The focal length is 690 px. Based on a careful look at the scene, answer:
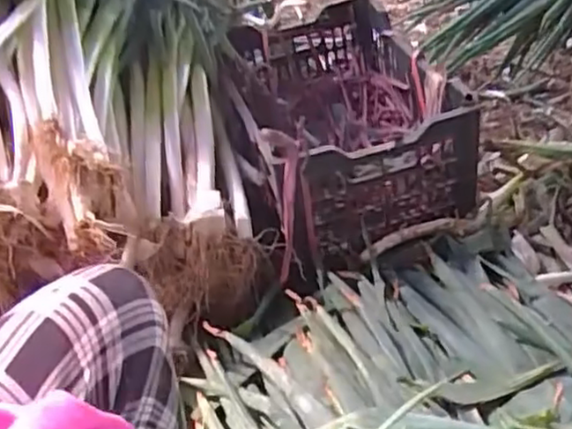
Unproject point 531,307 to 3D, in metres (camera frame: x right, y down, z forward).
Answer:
(0.348, 0.132, 0.940)

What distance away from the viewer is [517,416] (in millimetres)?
813

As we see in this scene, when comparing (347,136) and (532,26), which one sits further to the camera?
(532,26)

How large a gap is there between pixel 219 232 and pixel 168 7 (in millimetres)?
484

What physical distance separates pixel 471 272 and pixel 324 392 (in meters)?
0.322

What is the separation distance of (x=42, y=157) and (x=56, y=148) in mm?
26

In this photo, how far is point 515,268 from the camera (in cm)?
100.9

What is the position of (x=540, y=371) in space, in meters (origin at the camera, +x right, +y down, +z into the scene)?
(0.321, 0.198, 0.833)

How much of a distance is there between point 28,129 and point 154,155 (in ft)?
0.925

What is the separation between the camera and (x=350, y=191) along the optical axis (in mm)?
1034

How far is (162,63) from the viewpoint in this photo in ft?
3.919

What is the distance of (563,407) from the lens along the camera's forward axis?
789mm

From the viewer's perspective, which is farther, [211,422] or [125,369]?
[211,422]

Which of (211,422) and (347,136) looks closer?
(211,422)

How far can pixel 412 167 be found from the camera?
103.2cm

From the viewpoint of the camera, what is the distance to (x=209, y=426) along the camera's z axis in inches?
33.97

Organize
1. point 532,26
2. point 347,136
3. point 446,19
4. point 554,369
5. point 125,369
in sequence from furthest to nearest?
point 446,19, point 532,26, point 347,136, point 554,369, point 125,369

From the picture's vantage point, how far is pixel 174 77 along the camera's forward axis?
1.203 m

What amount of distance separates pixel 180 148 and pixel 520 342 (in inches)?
23.20

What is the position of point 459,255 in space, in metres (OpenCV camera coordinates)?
(0.268, 0.064, 1.035)

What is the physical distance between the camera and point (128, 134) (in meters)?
1.209

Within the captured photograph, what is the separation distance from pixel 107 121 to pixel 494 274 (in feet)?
2.232

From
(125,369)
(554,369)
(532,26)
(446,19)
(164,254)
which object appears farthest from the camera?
(446,19)
